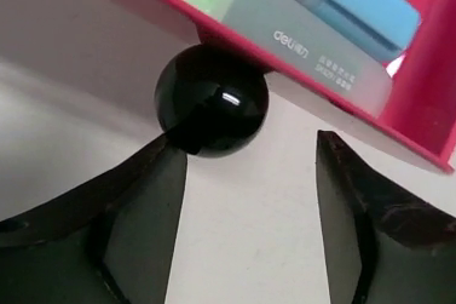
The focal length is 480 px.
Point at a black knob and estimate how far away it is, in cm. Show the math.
Position in the image: (209, 93)
Edge pixels: (159, 81), (261, 125)
Span in the image = sqrt((261 - 159)**2 + (125 - 81)**2) = 111 px
Physical span ~ 3.3 cm
Depth = focal length * physical span / span in the image = 480 * 3.3 / 111 = 14.3 cm
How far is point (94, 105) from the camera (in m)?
0.24
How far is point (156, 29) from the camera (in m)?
0.26
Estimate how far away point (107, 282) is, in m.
0.08
